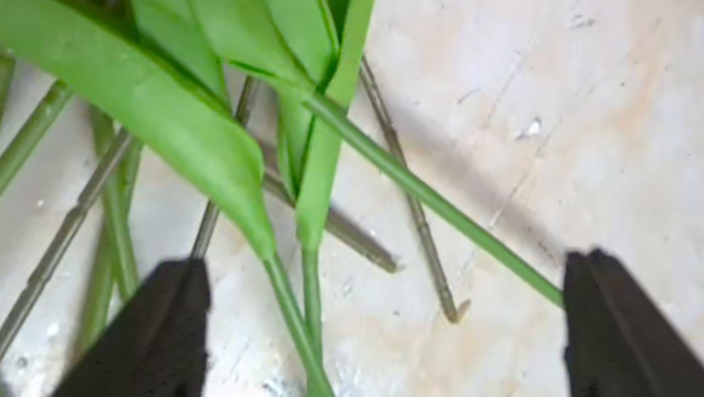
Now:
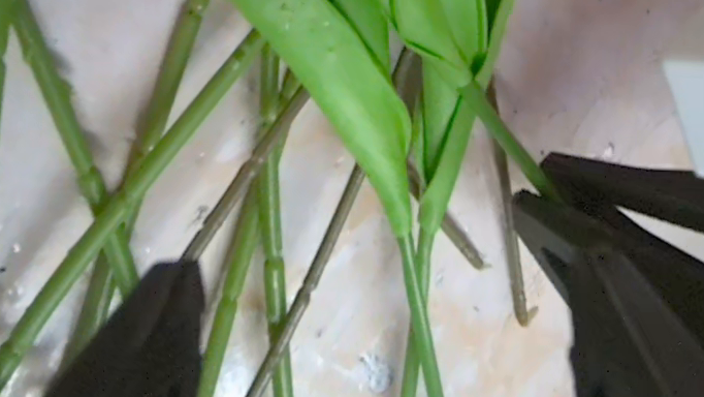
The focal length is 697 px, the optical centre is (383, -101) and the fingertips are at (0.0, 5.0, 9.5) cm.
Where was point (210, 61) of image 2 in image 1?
[25, 106]
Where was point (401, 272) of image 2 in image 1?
[277, 295]
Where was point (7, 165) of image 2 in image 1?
out of view
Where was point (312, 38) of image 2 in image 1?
[113, 73]
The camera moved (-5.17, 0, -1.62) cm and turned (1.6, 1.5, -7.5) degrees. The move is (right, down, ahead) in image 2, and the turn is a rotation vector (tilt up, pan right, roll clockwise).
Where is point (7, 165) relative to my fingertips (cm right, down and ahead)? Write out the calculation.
Same point in image 1: out of view, so can't triangulate
Depth by eye ≈ 16.3 cm
Right of the camera ≈ -8.8 cm
Down from the camera ≈ 5.8 cm
Offset = (right, down, depth) - fingertips = (-8.8, 5.8, 16.3) - (0.0, 5.0, 9.5) = (-8.8, 0.8, 6.8) cm
Would the fingertips close on that exact spot? no
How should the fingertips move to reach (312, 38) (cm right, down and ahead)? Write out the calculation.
Same point in image 1: (113, 73)
Lens distortion: small
Without the rotation = (113, 73) rotated by (-1.6, -1.5, 7.5) degrees = (68, 57)
Shift in x = 68 - 312 = -244 px
Pixels from centre = 68 - 383 = -315 px
Depth = (focal length · move right - pixels from centre · move ahead) / shift = (697 · (-5.17) - (-315) · (-1.62)) / (-244) = (-3603.49 - 510.3) / (-244) = -4113.79 / (-244) = 16.9 cm
Right of the camera ≈ -1.7 cm
Down from the camera ≈ 3.1 cm
Offset = (right, down, depth) - fingertips = (-1.7, 3.1, 16.9) - (0.0, 5.0, 9.5) = (-1.7, -1.9, 7.4) cm
Would the fingertips close on that exact spot? no
